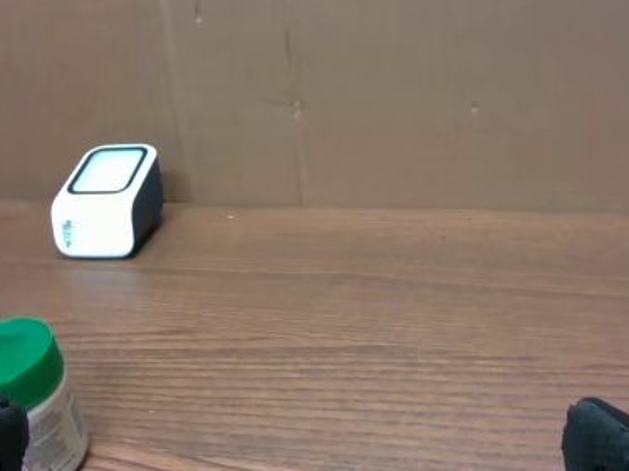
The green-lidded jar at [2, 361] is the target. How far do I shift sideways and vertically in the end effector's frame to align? left by 161 millimeters / down by 114 millimeters
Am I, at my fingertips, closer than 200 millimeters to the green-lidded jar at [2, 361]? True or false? false
